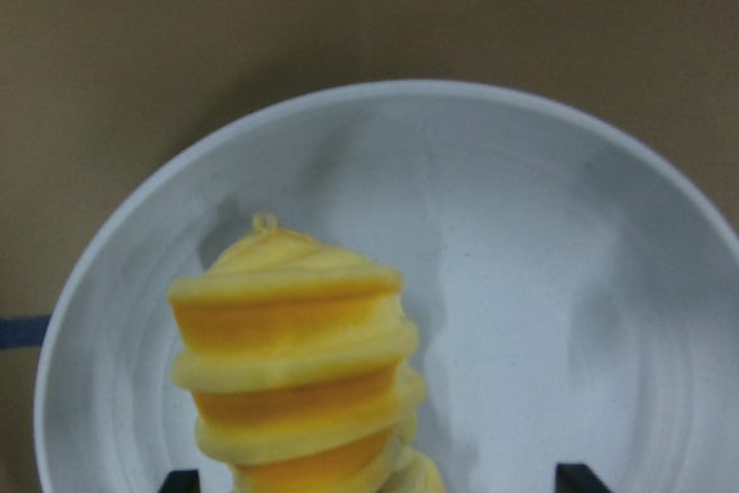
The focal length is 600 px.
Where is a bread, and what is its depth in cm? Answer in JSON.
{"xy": [301, 382], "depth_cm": 12.7}
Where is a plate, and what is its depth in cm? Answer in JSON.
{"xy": [533, 279], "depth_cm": 16.9}
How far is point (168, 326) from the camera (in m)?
0.169
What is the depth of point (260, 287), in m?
0.127
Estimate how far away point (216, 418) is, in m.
0.133
